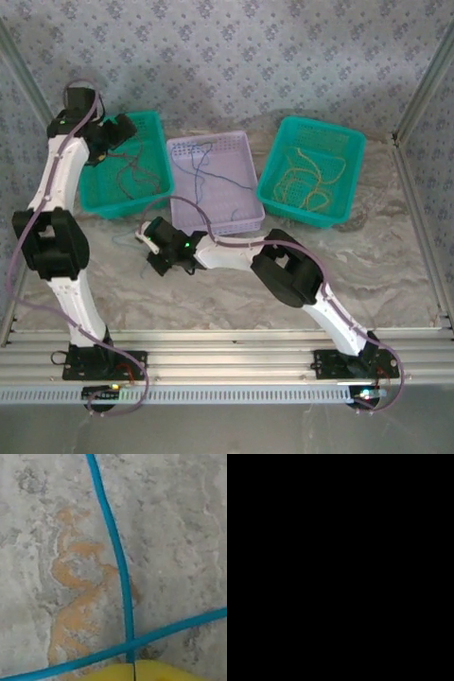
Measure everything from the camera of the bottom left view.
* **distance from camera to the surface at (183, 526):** 10.3cm
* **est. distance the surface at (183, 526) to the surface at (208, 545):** 0.7cm
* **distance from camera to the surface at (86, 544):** 10.5cm
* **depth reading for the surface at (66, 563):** 10.5cm
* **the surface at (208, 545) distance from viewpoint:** 10.2cm
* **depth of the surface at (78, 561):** 10.5cm
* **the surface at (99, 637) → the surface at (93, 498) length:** 3.2cm
